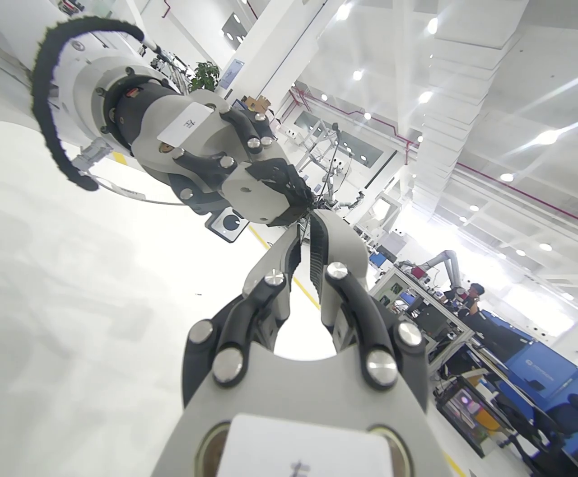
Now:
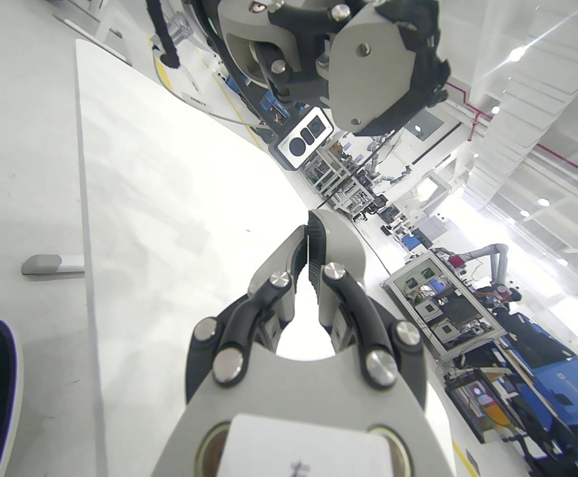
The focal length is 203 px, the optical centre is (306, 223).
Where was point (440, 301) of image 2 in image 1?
[413, 314]
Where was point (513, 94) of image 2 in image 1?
[430, 127]
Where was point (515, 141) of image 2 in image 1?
[440, 162]
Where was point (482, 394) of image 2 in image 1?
[469, 402]
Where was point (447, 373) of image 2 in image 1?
[435, 388]
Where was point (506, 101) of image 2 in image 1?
[426, 132]
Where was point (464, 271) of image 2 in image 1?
[428, 279]
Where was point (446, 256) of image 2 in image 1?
[409, 269]
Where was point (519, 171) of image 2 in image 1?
[449, 185]
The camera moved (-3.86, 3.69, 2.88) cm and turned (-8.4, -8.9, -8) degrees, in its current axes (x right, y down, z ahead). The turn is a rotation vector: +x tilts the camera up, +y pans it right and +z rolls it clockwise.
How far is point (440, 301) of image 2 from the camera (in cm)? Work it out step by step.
Match in image 1: (413, 314)
Lens distortion: small
With the camera's turn undone = (413, 314) rotated by (8.4, 8.9, 8) degrees = (436, 303)
Shift in x = 436 - 440 = -4 px, too small to triangulate
Depth by eye: about 304.8 cm
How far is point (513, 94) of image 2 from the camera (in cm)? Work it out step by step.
Match in image 1: (430, 127)
Lens distortion: small
With the camera's turn undone = (430, 127) rotated by (8.4, 8.9, 8) degrees = (510, 97)
Shift in x = 510 - 513 = -3 px, too small to triangulate
Depth by eye: about 392.3 cm
